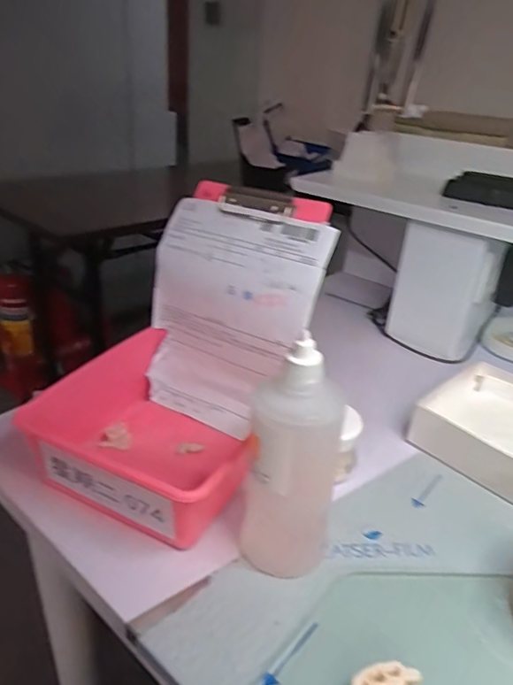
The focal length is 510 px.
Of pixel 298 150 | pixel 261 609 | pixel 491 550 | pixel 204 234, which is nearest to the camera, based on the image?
pixel 261 609

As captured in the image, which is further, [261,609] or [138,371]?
[138,371]

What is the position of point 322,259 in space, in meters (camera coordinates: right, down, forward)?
(0.054, -0.068, 0.421)

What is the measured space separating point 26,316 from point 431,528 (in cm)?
192.8

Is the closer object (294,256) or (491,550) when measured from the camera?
(491,550)

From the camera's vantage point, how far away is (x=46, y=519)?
475 millimetres

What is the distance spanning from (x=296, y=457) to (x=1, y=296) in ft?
6.520

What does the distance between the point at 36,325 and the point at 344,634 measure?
1.987 m

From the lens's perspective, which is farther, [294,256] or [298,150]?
[298,150]

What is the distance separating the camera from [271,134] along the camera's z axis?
87.07 inches

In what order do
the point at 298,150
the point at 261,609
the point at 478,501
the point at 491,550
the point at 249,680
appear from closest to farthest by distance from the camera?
1. the point at 249,680
2. the point at 261,609
3. the point at 491,550
4. the point at 478,501
5. the point at 298,150

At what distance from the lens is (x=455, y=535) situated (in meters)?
0.368

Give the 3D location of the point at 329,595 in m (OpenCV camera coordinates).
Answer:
(0.045, 0.157, 0.319)

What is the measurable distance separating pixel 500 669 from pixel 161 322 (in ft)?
1.211

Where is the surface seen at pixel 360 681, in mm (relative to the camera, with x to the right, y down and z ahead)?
(52, 169, 255)

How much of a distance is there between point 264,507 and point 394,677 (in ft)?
0.357

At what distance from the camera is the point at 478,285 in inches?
22.28

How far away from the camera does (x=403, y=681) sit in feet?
0.847

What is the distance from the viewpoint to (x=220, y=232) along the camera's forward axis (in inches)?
18.06

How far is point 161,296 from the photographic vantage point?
485 mm

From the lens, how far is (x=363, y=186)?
2.266 ft

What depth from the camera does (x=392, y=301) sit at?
625mm

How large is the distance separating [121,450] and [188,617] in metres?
0.160
